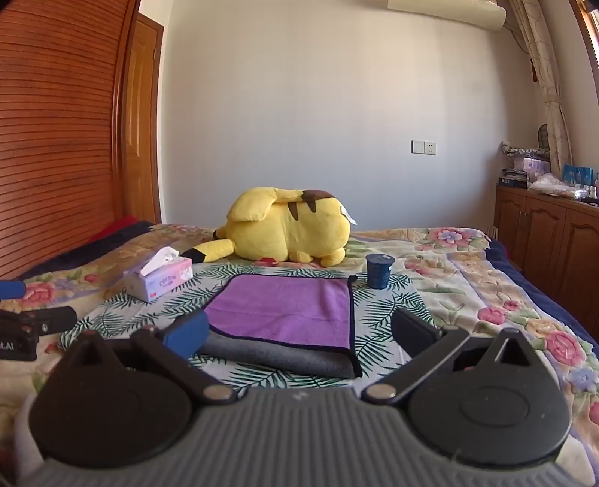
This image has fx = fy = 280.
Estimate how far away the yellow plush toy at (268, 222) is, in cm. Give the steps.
Physical span ≈ 21.4 cm
Opposite edges: (268, 257), (270, 187)
Apparent span = sqrt((270 - 268)^2 + (257 - 187)^2) = 70 px
Distance from the camera = focal length * physical span / apparent span = 280 * 21.4 / 70 = 85.6 cm
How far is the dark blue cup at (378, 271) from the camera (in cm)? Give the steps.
Physical span ≈ 5.2 cm
Opposite edges: (367, 271), (390, 271)
Apparent span = 390 - 367 = 23 px
Distance from the camera = focal length * physical span / apparent span = 280 * 5.2 / 23 = 63.3 cm
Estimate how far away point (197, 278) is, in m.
0.64
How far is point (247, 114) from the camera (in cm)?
170.6
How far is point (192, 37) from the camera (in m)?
1.57
